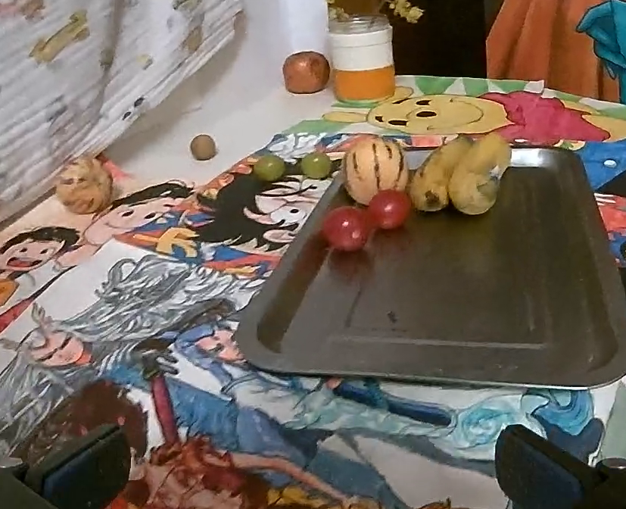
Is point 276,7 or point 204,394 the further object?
point 276,7

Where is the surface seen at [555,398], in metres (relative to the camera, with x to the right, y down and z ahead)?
(0.111, 0.065, 0.237)

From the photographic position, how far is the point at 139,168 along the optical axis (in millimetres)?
583

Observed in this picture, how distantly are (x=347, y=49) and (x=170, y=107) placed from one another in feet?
0.74

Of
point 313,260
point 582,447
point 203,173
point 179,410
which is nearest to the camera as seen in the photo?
point 582,447

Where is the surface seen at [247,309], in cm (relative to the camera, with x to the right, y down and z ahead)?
(-3.6, 3.0, 31.3)

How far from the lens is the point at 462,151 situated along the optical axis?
438 mm

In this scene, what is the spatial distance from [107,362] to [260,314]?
0.296ft

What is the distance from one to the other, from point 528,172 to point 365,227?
0.17 meters

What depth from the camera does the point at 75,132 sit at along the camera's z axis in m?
0.50

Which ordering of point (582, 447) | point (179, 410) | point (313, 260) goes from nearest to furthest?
point (582, 447)
point (179, 410)
point (313, 260)

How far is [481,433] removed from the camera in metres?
0.23

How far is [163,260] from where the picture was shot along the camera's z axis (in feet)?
1.27

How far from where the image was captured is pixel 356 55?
0.67m

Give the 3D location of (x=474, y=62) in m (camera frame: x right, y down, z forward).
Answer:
(0.277, -0.334, 0.915)

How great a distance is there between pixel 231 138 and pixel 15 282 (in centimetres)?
31.7

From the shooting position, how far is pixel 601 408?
23.0 centimetres

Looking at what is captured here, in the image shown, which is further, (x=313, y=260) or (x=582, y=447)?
(x=313, y=260)

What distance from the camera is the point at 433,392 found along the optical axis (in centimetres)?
25.4

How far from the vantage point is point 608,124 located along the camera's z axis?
1.856ft

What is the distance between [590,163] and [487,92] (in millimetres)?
263

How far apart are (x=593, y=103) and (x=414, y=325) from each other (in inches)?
19.79

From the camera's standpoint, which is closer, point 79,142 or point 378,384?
point 378,384
